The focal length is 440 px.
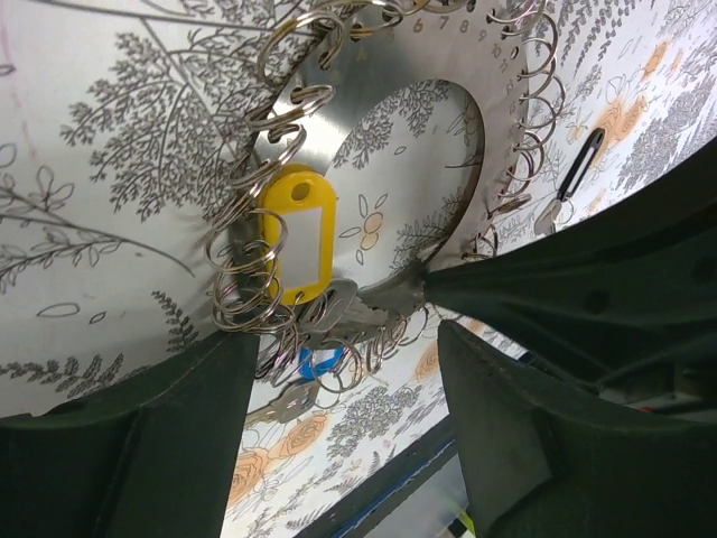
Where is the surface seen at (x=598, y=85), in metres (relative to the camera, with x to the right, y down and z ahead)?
(0.134, -0.101, 0.234)

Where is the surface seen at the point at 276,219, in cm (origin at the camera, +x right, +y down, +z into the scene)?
(-2.1, -1.5, 12.5)

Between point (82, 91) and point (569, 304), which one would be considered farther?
point (569, 304)

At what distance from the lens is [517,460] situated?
7.8 cm

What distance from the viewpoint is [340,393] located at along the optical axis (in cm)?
22.3

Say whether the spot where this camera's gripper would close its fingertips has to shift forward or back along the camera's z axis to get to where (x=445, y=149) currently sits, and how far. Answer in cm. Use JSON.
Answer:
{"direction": "forward", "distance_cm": 2.3}

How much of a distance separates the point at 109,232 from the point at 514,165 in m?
0.183

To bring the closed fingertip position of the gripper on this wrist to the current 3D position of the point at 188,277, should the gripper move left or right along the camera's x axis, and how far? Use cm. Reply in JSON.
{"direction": "left", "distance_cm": 4.4}

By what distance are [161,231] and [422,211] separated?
0.359 ft

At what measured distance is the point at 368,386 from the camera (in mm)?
241

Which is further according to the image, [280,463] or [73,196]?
[280,463]

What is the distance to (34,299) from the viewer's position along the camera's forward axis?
0.099m

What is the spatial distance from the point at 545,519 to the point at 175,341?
0.351 ft

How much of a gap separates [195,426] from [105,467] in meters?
0.034

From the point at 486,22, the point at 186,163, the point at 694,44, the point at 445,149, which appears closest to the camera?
the point at 186,163

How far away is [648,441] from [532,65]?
17.9cm

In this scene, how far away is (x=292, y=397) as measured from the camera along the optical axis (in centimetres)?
19.5

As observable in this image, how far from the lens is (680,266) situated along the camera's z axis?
11.4cm

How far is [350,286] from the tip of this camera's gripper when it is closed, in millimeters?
25

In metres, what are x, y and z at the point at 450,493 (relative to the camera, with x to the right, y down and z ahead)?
(0.142, 0.309, 0.611)

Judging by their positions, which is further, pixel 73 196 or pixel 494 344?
pixel 494 344

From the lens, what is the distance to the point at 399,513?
46.1 cm

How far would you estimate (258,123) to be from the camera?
4.44 inches

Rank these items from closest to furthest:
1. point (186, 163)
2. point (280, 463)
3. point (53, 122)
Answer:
point (53, 122) < point (186, 163) < point (280, 463)

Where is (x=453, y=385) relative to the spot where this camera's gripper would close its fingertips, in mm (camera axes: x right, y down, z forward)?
(31, 14, -23)

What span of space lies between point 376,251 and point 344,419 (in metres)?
0.113

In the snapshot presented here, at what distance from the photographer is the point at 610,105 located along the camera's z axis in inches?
10.21
